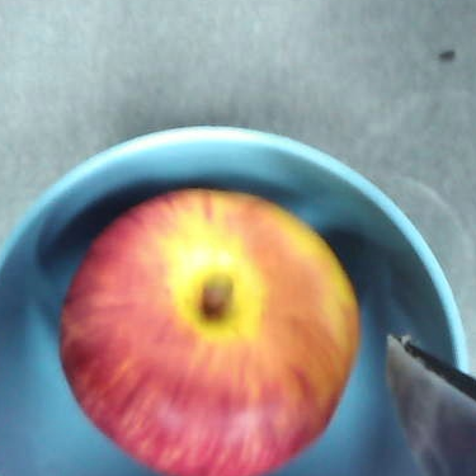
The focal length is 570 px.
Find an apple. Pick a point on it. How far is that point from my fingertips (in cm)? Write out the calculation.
Where the fingertips would meet: at (197, 353), depth ≈ 13.4 cm
Apple: at (211, 334), depth ≈ 13.1 cm
Ahead = object depth - fingertip depth = 13.1 - 13.4 = -0.3 cm
Right of the fingertips ≈ 0.3 cm
Down from the fingertips ≈ -0.5 cm
Total distance = √(ahead² + right² + down²) = √((-0.3)² + 0.3² + (-0.5)²) = 0.7 cm
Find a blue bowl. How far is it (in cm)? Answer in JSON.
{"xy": [34, 283], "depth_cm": 15.9}
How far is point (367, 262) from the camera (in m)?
0.157
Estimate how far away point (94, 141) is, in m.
0.202
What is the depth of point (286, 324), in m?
0.131
